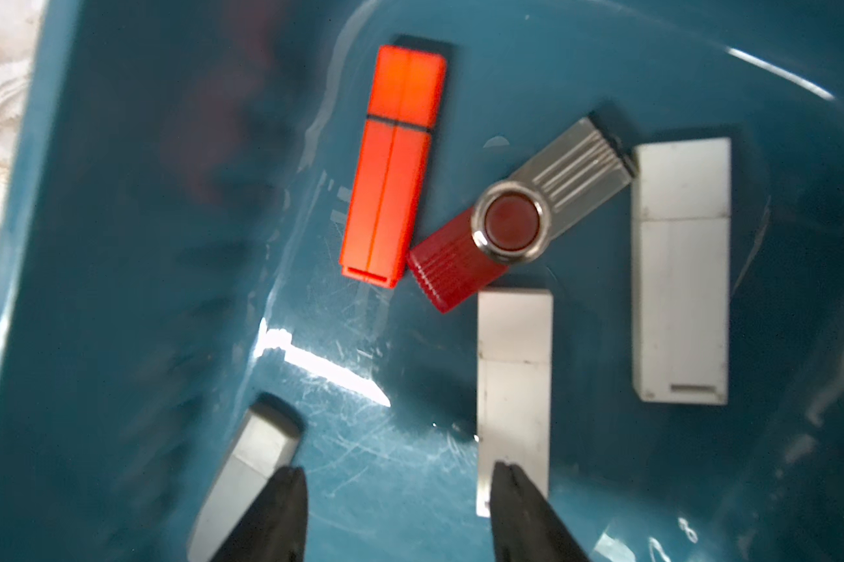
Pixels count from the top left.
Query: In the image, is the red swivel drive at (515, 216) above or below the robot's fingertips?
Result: above
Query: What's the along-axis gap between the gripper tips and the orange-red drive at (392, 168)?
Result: 4.2 cm
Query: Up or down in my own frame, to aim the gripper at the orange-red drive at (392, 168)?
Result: up
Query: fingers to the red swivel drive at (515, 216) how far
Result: 6.2 cm
